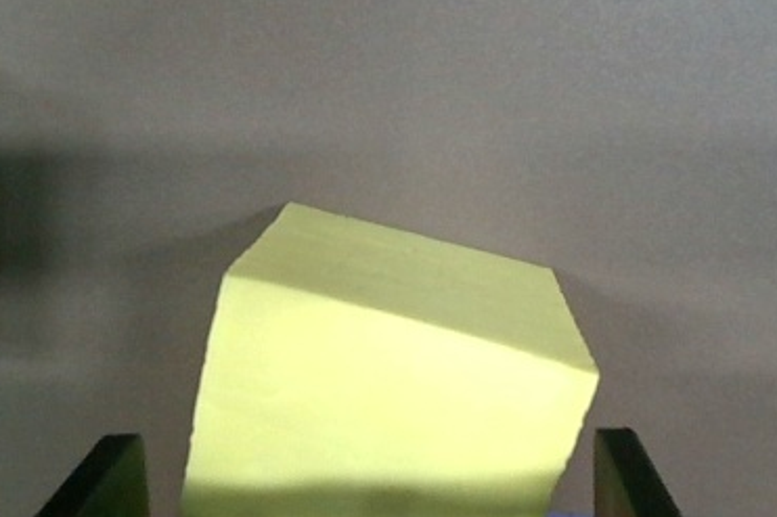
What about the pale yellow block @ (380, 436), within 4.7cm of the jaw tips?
Yes.
